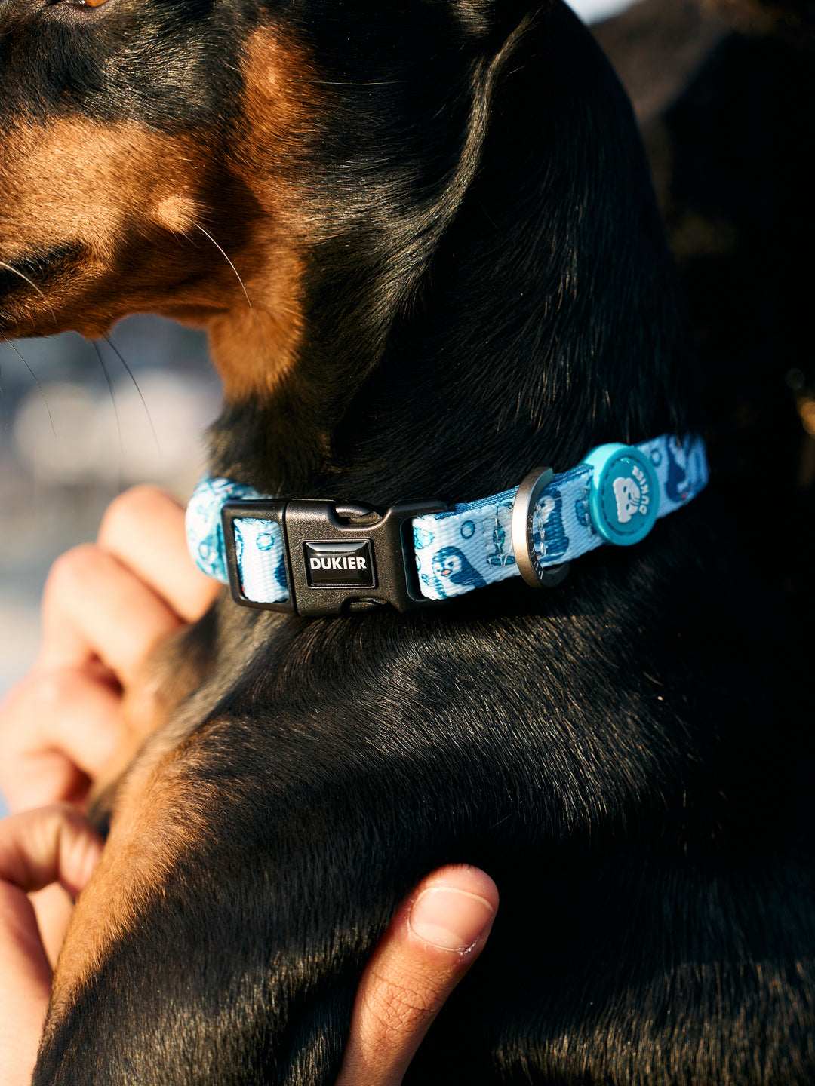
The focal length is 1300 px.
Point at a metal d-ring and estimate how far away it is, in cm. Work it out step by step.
Pixel: (526, 532)
Edges: (530, 473), (537, 587)
Size in pixels = √((537 − 530)² + (587 − 473)²) = 114 px
Physical size ≈ 2.6 cm
Depth = focal length × physical size / size in pixels = 1300 × 2.6 / 114 = 29.6 cm
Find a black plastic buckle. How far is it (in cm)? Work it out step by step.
Pixel: (337, 555)
Edges: (224, 540), (415, 564)
Size in pixels = √((415 − 224)² + (564 − 540)²) = 193 px
Physical size ≈ 4.6 cm
Depth = focal length × physical size / size in pixels = 1300 × 4.6 / 193 = 31.0 cm
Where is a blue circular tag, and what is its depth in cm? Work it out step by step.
Pixel: (622, 493)
Edges: (616, 443), (629, 545)
Size in pixels = √((629 − 616)² + (545 − 443)²) = 103 px
Physical size ≈ 2.5 cm
Depth = focal length × physical size / size in pixels = 1300 × 2.5 / 103 = 31.6 cm
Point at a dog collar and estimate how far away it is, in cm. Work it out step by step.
Pixel: (435, 535)
Edges: (200, 565), (704, 483)
Size in pixels = √((704 − 200)² + (565 − 483)²) = 511 px
Physical size ≈ 12.1 cm
Depth = focal length × physical size / size in pixels = 1300 × 12.1 / 511 = 30.8 cm
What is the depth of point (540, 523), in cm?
30.0
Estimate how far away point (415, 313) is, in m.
0.327
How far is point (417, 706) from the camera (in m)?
0.310
